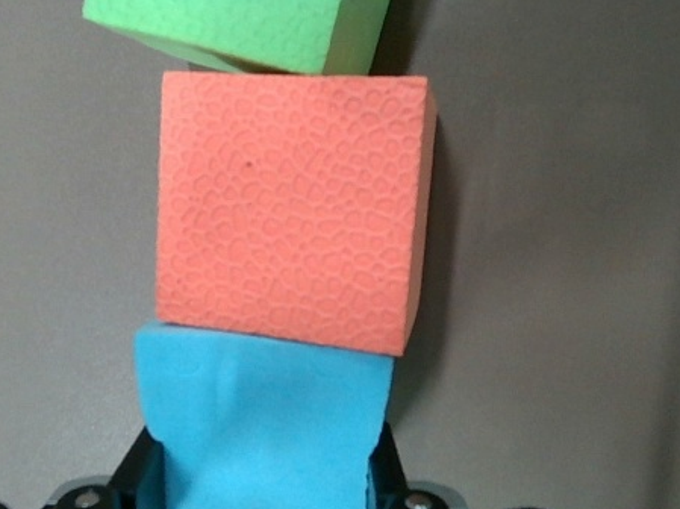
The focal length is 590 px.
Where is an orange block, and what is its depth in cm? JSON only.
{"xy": [294, 179], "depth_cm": 13.5}
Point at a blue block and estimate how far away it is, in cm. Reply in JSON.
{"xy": [267, 423], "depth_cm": 14.0}
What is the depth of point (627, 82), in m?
0.179
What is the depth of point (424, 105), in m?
0.128
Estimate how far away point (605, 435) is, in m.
0.197
